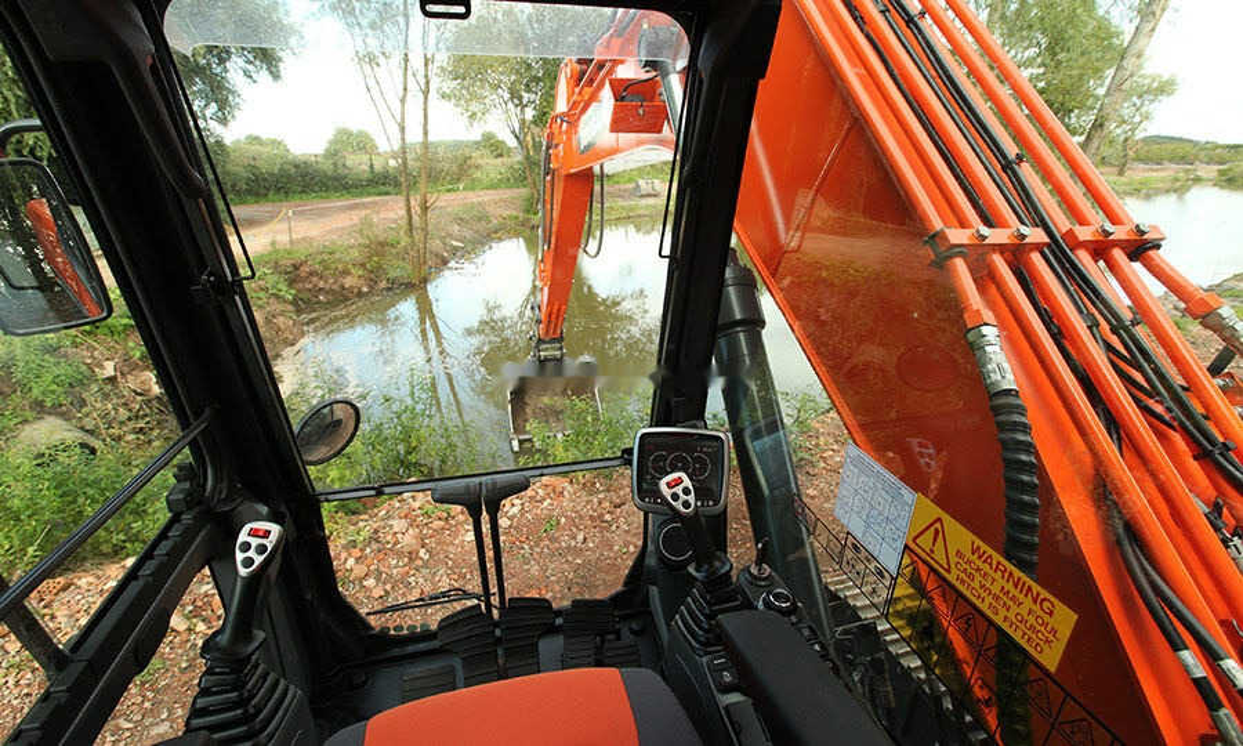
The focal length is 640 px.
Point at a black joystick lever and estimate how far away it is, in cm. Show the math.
Location: (246, 590)
Endpoints: (227, 658), (265, 521)
Size in pixels = √((265 − 227)² + (658 − 521)²) = 142 px
Physical size ≈ 19.2 cm
Depth = focal length × physical size ÷ size in pixels = 640 × 19.2 ÷ 142 = 86.5 cm
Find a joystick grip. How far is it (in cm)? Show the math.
Location: (688, 517)
Endpoints: (670, 474), (710, 567)
Size in pixels = √((710 − 670)² + (567 − 474)²) = 101 px
Physical size ≈ 15.9 cm
Depth = focal length × physical size ÷ size in pixels = 640 × 15.9 ÷ 101 = 100.8 cm
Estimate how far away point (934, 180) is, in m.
0.83
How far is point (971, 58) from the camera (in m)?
0.91
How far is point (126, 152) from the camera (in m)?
0.82
